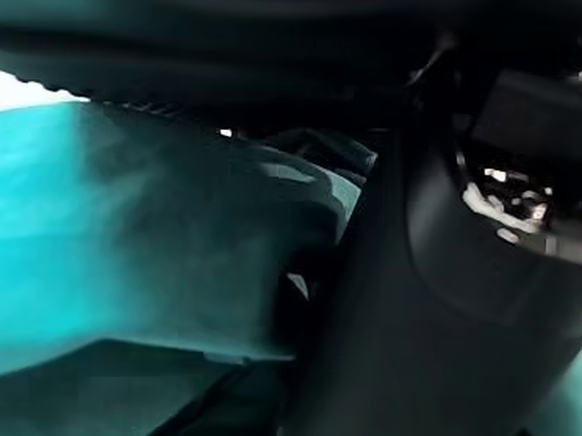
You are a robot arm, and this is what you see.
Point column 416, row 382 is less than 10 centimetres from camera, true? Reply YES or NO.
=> YES
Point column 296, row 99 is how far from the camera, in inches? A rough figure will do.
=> It's about 3 inches away.
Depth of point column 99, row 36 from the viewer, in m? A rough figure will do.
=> 0.06 metres, roughly.
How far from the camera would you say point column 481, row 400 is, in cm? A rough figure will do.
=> I'd say 7 centimetres.
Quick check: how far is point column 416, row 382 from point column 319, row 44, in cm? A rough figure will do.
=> About 5 centimetres apart.
